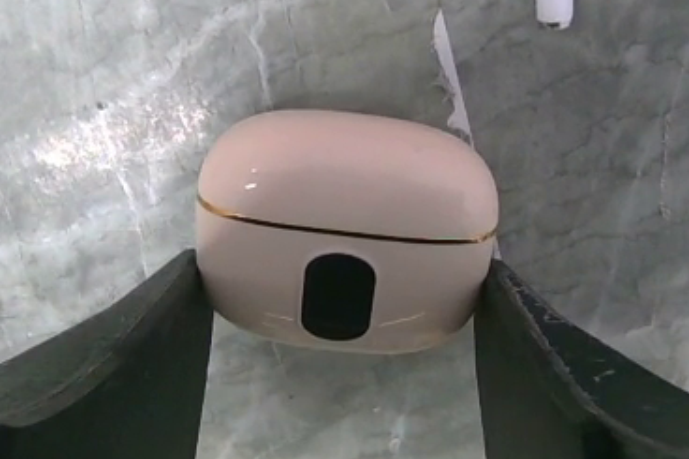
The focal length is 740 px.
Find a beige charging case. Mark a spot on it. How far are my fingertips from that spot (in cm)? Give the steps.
Where the fingertips would meet: pixel (350, 272), depth ≈ 14.9 cm
Beige charging case: pixel (347, 225), depth ≈ 12.1 cm
Forward = object depth - fingertip depth = 12.1 - 14.9 = -2.8 cm
Right of the fingertips ≈ 0.1 cm
Down from the fingertips ≈ -1.1 cm
Distance = sqrt(forward^2 + right^2 + down^2) = sqrt((-2.8)^2 + 0.1^2 + (-1.1)^2) = 3.0 cm
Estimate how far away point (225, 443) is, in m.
0.174
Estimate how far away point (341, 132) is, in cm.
12.2
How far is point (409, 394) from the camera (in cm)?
16.7
